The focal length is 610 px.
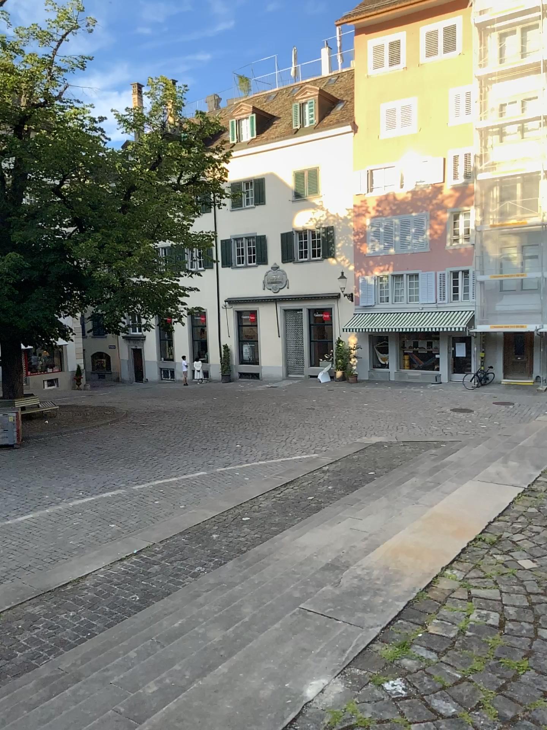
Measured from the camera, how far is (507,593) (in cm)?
254

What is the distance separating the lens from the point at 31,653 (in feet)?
12.8

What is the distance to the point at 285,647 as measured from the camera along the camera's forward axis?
217 centimetres

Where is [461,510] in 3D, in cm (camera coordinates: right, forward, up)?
(106, 340, -86)

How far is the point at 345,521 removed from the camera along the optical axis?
434cm

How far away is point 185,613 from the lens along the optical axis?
337cm

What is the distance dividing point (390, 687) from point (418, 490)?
8.37 feet

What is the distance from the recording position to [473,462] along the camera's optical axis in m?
4.55

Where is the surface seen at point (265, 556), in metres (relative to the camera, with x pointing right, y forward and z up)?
(-0.05, 4.19, -1.37)

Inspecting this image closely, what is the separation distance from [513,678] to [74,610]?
376 centimetres

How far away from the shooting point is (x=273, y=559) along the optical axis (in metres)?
3.90

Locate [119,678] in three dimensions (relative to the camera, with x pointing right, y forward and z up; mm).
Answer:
(-626, 2488, -1318)

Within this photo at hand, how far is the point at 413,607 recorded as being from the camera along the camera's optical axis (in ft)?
7.97

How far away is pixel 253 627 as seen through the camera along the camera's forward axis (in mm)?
2500
